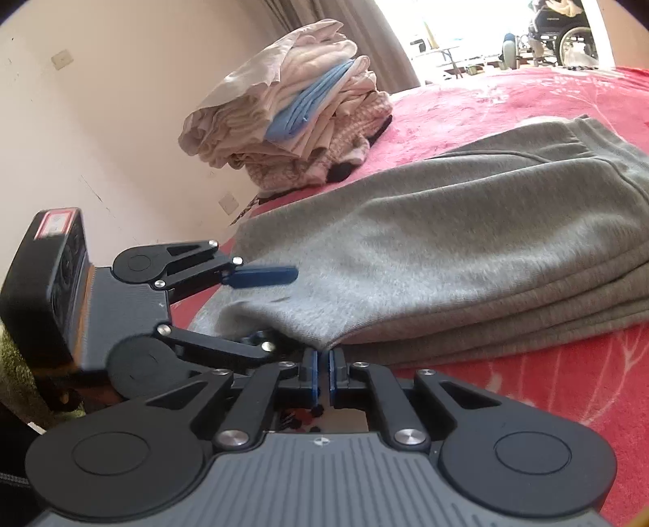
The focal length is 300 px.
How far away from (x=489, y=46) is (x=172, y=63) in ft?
8.958

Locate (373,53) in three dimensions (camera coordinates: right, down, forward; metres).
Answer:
(0.275, -1.204, 1.275)

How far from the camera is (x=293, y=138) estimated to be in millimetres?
421

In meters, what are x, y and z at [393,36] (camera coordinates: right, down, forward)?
(0.366, -1.249, 1.162)

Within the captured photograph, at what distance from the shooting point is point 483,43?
1.917 meters

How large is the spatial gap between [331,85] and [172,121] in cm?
101.6

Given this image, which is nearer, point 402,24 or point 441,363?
point 441,363

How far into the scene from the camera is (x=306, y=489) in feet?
0.138

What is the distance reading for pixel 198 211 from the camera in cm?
123.0

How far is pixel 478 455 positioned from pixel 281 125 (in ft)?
1.455

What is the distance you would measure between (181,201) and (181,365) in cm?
121.7

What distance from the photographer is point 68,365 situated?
0.385 feet

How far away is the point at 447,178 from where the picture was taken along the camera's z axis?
260 mm

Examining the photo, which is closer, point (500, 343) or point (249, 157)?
point (500, 343)

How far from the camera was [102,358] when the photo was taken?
0.421 feet

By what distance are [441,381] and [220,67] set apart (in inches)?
66.33

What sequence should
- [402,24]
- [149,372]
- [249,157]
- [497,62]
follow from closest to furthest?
[149,372]
[249,157]
[402,24]
[497,62]

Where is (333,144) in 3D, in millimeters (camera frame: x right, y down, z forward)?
(17, -215, 454)

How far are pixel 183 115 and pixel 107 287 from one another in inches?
51.34

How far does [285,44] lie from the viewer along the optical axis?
1.197ft

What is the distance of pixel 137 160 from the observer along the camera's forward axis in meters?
1.001

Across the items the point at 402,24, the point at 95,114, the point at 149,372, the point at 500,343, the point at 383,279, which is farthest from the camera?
the point at 402,24

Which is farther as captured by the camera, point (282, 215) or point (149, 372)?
point (282, 215)
